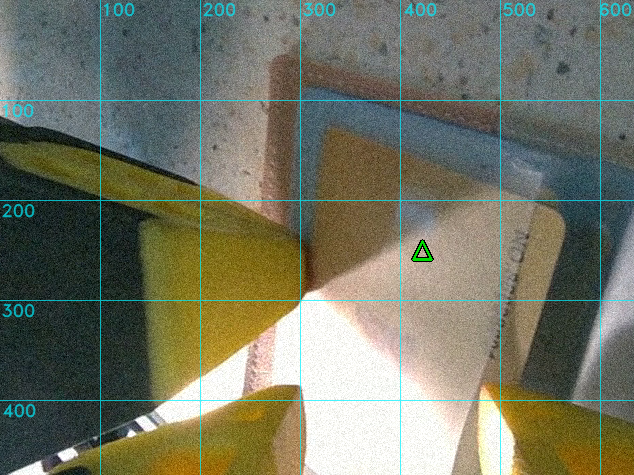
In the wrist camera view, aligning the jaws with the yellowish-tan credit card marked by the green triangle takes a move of 6 millimeters to the right and 21 millimeters up.
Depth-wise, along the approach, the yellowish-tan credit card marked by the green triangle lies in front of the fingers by 19 millimeters.
